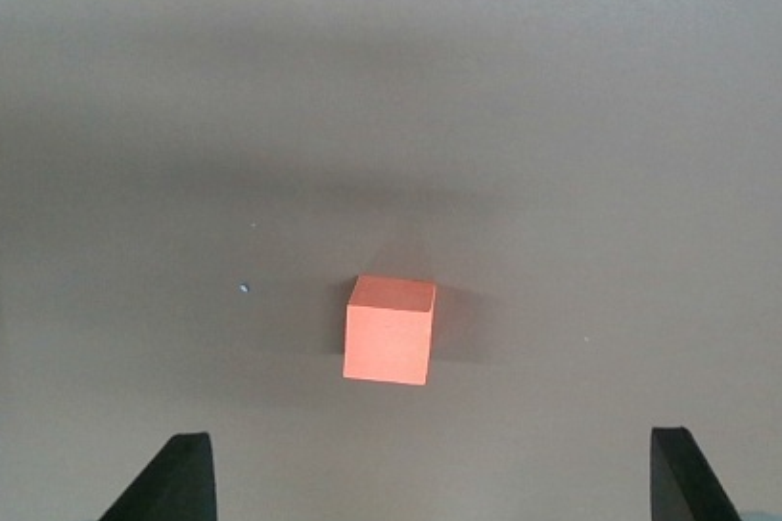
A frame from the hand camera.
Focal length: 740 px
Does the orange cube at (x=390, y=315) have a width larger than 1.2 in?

yes

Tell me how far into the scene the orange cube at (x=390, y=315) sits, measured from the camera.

about 0.543 m

